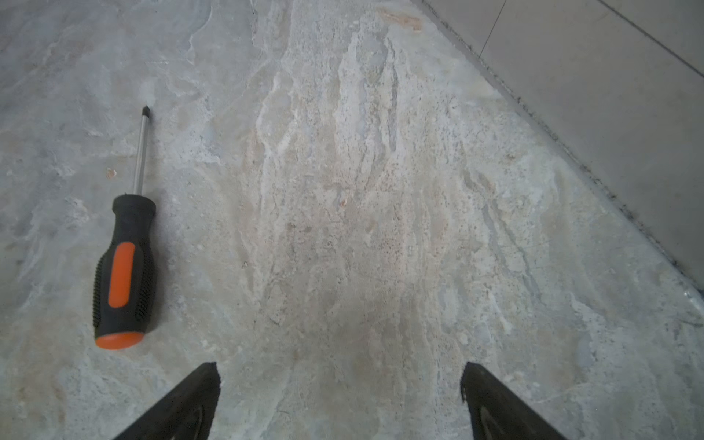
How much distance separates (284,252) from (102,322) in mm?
107

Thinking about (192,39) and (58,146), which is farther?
(192,39)

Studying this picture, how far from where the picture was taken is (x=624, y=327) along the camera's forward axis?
0.153 metres

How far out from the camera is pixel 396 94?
22.6 centimetres

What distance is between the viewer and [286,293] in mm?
168

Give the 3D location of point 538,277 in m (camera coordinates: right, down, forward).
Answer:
(0.132, 0.028, 0.165)

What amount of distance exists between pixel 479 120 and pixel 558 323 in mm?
155

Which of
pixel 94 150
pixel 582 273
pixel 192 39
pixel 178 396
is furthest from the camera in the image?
pixel 192 39

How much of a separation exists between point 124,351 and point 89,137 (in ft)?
0.613

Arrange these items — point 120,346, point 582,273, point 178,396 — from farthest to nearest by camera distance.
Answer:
point 582,273 → point 120,346 → point 178,396

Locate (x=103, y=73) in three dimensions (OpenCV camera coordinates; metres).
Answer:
(-0.242, -0.153, 0.253)

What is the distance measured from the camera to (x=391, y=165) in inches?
7.84

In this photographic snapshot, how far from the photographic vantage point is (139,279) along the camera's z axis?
0.500ft

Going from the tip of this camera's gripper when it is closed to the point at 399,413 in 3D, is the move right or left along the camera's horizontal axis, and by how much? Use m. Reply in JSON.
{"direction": "right", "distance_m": 0.035}

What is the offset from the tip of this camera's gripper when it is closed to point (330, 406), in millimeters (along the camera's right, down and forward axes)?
(-5, 44, 50)

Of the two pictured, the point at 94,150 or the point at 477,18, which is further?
the point at 477,18

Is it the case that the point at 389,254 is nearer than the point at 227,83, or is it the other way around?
the point at 389,254

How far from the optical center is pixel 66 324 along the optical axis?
0.549ft

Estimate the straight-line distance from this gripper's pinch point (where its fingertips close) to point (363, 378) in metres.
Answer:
0.064

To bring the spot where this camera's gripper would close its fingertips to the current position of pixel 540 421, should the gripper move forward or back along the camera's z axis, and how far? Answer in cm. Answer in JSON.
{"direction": "back", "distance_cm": 3.0}

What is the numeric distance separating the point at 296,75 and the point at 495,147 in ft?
0.625

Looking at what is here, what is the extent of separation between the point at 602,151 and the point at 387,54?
0.213 m

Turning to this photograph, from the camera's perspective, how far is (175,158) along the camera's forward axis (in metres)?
0.211

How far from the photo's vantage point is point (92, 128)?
0.227m

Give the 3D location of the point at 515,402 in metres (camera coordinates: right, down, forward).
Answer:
(0.050, 0.045, 0.070)

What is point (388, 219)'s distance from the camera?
0.602 feet

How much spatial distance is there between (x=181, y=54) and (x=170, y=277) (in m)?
0.226
